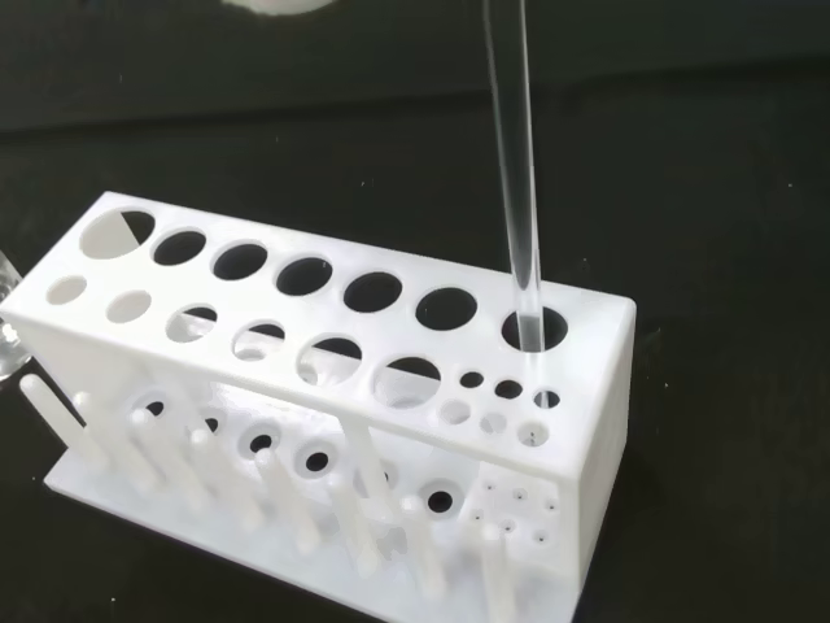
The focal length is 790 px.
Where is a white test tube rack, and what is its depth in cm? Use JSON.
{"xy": [350, 438], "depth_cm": 26.2}
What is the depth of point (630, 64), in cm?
49.9
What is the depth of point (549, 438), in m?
0.23
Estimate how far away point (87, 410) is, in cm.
29.1
